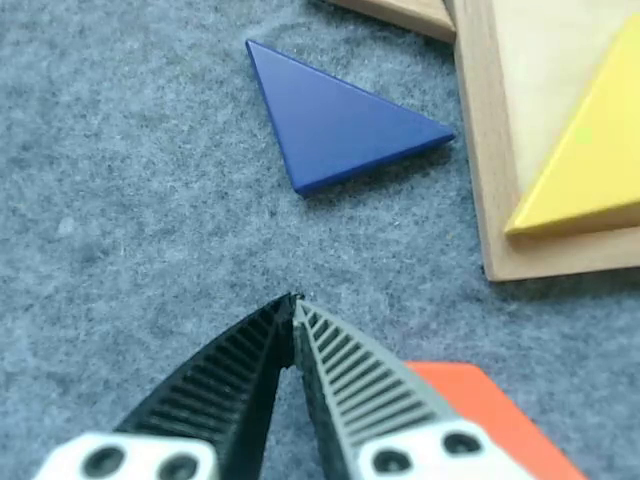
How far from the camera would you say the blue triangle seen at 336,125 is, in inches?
4.9
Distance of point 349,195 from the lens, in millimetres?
132
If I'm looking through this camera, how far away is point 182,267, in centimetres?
13.7
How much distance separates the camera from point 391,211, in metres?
0.131
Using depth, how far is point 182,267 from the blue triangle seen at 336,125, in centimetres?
6.2
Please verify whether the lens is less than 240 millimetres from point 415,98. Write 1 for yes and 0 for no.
1
